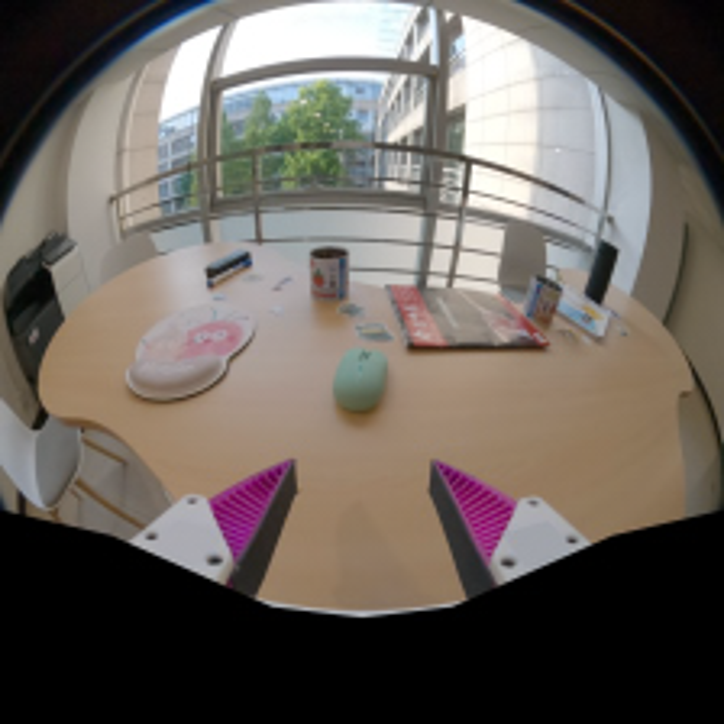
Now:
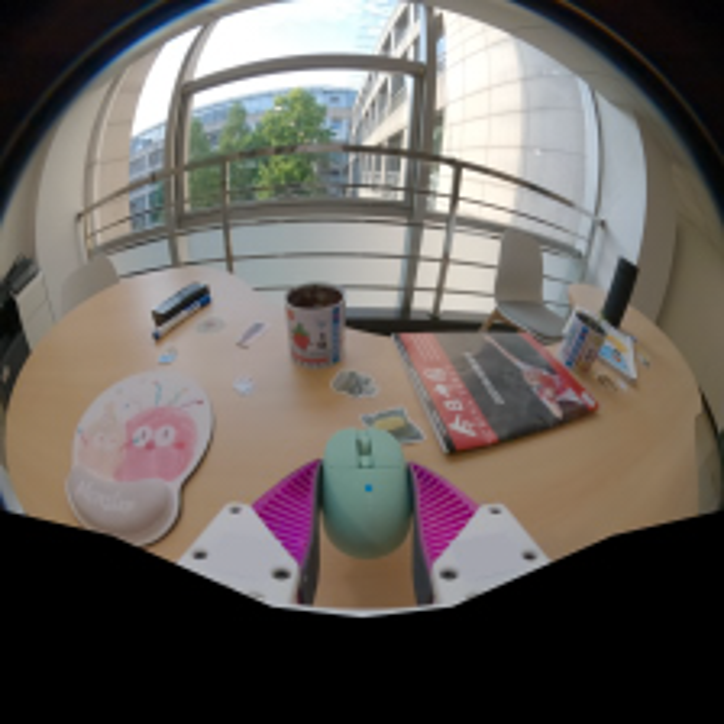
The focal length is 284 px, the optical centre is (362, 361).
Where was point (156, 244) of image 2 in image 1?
[188, 227]
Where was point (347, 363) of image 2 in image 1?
[350, 299]
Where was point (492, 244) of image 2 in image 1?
[498, 233]
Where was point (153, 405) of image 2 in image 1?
[210, 320]
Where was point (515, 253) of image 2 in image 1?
[518, 242]
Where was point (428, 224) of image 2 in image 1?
[441, 215]
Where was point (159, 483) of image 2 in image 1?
[213, 356]
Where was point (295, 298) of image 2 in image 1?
[315, 254]
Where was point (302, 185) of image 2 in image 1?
[327, 176]
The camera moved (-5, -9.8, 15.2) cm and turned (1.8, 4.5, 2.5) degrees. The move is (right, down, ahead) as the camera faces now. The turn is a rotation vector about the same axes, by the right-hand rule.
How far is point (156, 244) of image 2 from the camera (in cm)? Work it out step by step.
Match in image 1: (188, 227)
Lens distortion: too large to triangulate
Estimated depth ≈ 138.3 cm
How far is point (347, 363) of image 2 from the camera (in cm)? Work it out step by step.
Match in image 1: (350, 299)
Lens distortion: small
Corrected for the turn = (350, 299) rotated by (-1.8, -4.5, -2.5) degrees = (325, 309)
Disparity in y = 309 − 363 = -54 px
Pixels from centre = 309 − 361 = -52 px
Depth = (focal length × move down − pixels from centre × move ahead) / disparity = (284 × (-9.8) − (-52) × 15.2) / (-54) = (-2783.2 − (-790.4)) / (-54) = -1992.8 / (-54) = 36.9 cm
